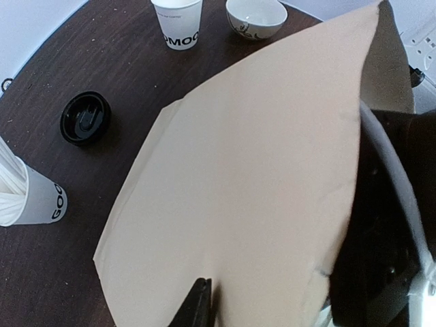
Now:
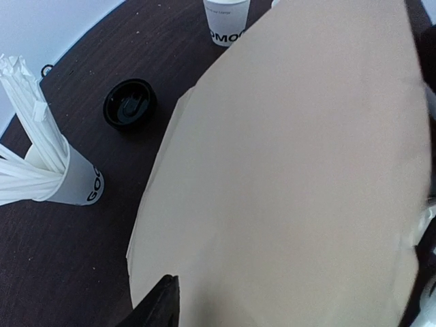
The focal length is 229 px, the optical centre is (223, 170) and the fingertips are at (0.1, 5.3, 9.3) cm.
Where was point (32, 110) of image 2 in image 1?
out of view
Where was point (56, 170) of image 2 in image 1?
[19, 192]
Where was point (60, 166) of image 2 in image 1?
[22, 188]
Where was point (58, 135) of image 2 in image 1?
[14, 161]
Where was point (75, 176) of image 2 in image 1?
[37, 197]
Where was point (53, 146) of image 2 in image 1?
[11, 171]
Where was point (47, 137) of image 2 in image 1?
[4, 165]
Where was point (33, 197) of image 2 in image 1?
[0, 222]
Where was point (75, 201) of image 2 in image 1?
[40, 220]
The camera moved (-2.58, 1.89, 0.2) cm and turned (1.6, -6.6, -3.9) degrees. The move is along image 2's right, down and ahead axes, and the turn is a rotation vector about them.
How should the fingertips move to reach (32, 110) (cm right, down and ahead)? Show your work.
Same point in image 1: out of view, so can't triangulate
Depth ≈ 12.8 cm
Right of the camera ≈ -14.6 cm
Down from the camera ≈ -4.6 cm
From the fingertips = (right, down, depth) − fingertips = (-14.6, -4.6, 12.8) − (0.1, 5.3, 9.3) = (-14.7, -9.9, 3.5) cm
Would the fingertips close on that exact spot? no
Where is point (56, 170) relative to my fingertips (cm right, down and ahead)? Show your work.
Same point in image 1: (19, 192)
Lens distortion: too large to triangulate
Depth ≈ 21.7 cm
Right of the camera ≈ -19.4 cm
Down from the camera ≈ 0.0 cm
From the fingertips = (right, down, depth) − fingertips = (-19.4, 0.0, 21.7) − (0.1, 5.3, 9.3) = (-19.5, -5.3, 12.4) cm
Would the fingertips close on that exact spot? no
